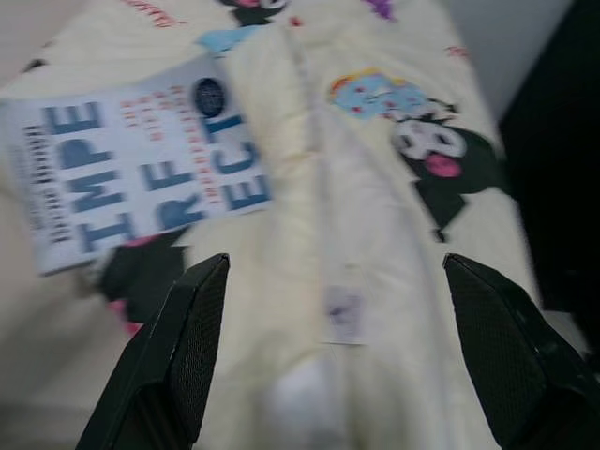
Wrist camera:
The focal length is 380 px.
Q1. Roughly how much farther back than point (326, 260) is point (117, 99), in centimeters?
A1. Approximately 6.2 cm.

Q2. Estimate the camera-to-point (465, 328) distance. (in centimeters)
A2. 9.9 cm, roughly.

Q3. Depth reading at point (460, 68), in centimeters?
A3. The camera is 61.5 cm from point (460, 68).

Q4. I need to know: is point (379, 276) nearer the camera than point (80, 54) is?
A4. yes

